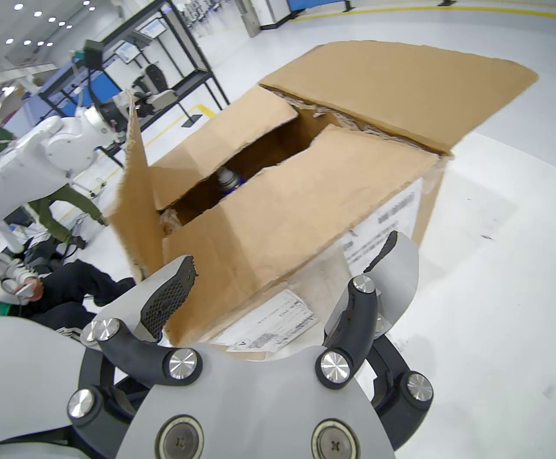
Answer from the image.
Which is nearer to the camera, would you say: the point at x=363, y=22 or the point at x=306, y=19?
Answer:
point at x=363, y=22
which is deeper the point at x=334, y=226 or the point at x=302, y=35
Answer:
point at x=302, y=35
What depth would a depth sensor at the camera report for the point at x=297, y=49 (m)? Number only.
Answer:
2.59
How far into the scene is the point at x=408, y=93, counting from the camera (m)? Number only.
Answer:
0.17
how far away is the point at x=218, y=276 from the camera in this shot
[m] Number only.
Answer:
0.18
